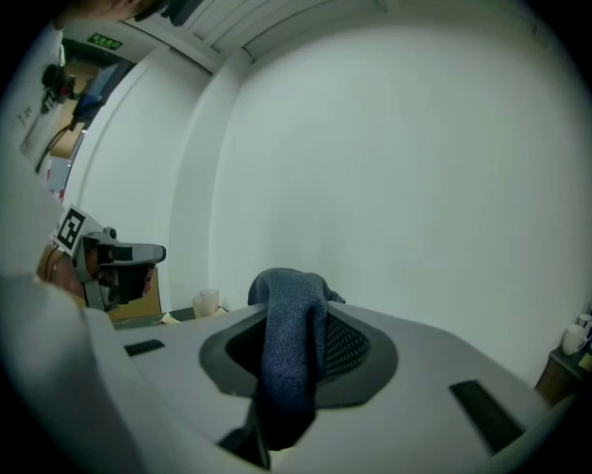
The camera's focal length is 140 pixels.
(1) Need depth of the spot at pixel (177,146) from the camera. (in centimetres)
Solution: That's 62.2 cm.
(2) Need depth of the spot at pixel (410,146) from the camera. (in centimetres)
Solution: That's 25.7 cm.
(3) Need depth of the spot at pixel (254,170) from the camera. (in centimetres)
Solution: That's 53.0 cm.
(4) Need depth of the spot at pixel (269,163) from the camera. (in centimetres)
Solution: That's 49.3 cm.
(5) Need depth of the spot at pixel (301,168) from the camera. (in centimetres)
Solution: That's 42.1 cm.
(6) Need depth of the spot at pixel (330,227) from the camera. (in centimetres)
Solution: That's 36.3 cm.
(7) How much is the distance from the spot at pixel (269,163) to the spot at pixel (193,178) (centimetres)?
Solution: I'd say 41.6 cm.
